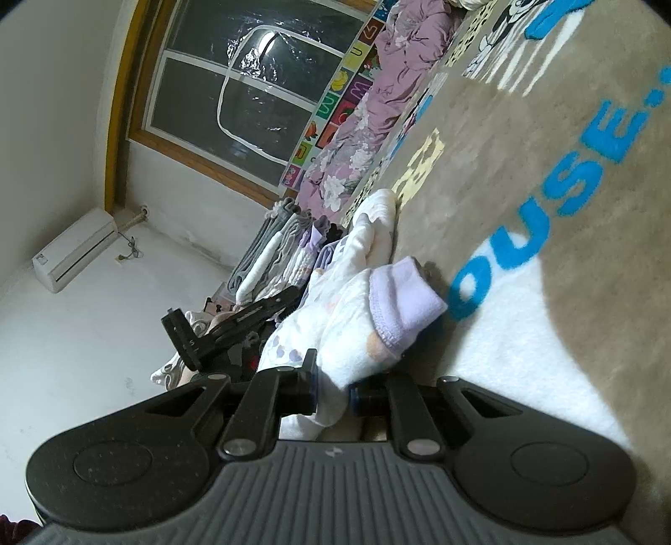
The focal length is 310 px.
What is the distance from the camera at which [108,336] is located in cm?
171.5

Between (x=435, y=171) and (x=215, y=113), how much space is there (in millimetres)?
2060

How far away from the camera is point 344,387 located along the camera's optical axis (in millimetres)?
110

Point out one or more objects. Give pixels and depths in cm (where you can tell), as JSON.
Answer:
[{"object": "dark window", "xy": [250, 92]}, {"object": "white air conditioner", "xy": [76, 250], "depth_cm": 179.1}]

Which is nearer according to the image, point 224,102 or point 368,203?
point 368,203

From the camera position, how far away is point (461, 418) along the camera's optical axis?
6.6cm

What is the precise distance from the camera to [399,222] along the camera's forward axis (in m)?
0.29

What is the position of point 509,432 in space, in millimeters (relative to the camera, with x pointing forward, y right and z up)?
(55, 39, -33)

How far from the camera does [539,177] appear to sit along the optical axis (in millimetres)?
102

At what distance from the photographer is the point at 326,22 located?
4.255 ft

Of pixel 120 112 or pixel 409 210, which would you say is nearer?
pixel 409 210

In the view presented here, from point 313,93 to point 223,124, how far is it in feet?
2.19

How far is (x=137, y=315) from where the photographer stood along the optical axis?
1.94 metres

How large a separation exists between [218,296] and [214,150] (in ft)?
3.58

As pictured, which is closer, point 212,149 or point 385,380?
point 385,380

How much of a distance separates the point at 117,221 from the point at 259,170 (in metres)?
1.46

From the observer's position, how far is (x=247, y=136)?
1.85 meters

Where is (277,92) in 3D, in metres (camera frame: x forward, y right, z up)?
(1.619, -0.326, 1.160)
